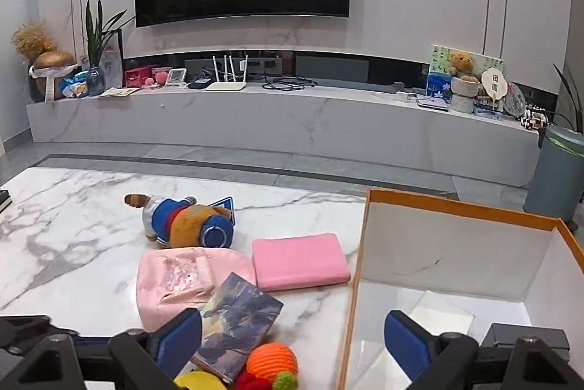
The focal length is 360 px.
In image coordinates where x increases rightward, what sign, positive or negative, does the horizontal displacement from the pink pouch to the plush bear have? Answer in JSON. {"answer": "negative"}
From the camera's viewpoint, should the plush bear be moved right or left to close the sideways gap to the pink pouch? Answer in JSON. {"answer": "right"}
